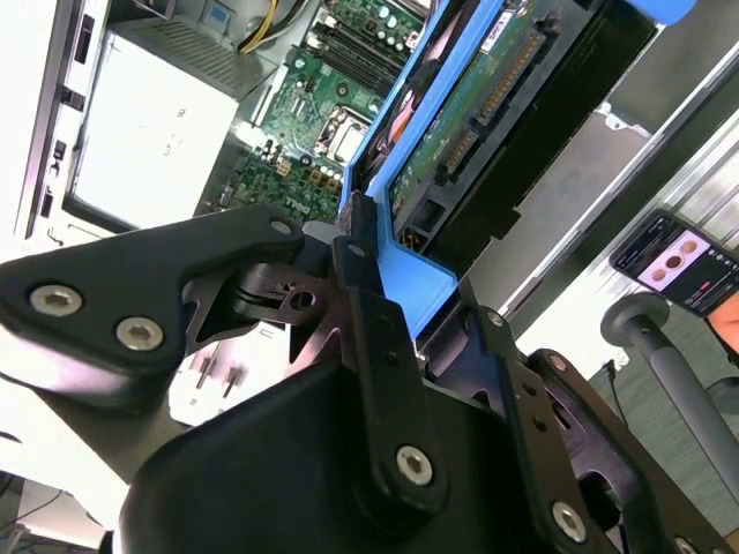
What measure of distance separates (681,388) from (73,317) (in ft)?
1.925

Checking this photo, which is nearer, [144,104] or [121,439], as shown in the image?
[121,439]

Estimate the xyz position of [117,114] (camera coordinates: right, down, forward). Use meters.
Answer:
(-0.155, -0.099, 0.280)

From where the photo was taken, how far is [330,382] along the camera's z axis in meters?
0.079

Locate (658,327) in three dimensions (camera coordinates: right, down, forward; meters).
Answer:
(0.353, 0.064, 0.551)

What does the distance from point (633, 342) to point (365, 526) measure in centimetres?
58.2

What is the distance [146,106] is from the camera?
27.8cm

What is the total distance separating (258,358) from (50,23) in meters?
0.424

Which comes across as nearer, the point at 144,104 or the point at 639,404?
the point at 144,104

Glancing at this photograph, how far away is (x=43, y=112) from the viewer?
0.266m

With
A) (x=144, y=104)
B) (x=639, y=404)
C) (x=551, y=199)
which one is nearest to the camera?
(x=144, y=104)

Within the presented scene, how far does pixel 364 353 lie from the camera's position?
7.9cm

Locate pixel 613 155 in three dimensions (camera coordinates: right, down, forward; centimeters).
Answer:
(17.5, -8.5, 32.4)

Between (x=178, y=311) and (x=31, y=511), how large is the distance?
2.556 metres

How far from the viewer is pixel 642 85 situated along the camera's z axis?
322mm

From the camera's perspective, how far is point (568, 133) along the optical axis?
116mm

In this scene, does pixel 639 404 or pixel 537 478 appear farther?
pixel 639 404

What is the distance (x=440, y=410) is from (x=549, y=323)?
0.527 meters

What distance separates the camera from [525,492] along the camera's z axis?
7.0cm

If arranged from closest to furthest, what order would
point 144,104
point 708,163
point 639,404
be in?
point 144,104 < point 708,163 < point 639,404

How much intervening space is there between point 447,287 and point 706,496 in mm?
2794

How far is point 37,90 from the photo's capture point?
0.258m

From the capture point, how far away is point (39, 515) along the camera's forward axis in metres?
1.959
